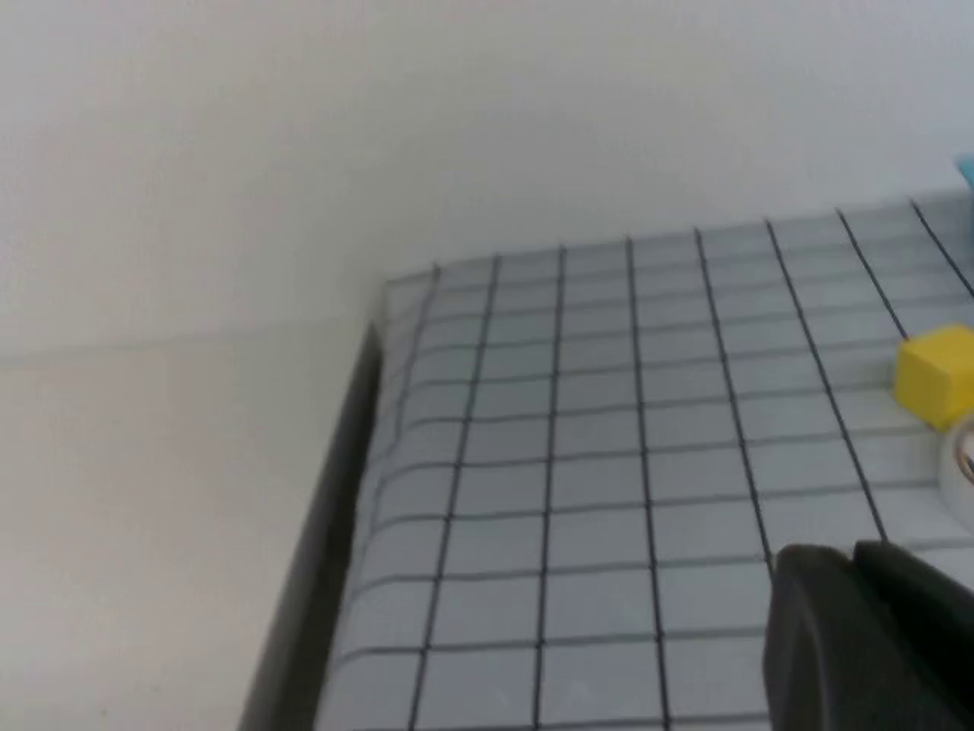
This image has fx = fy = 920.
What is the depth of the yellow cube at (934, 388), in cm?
47.0
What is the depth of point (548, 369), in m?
0.587
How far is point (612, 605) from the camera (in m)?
0.408
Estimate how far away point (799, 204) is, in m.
0.705
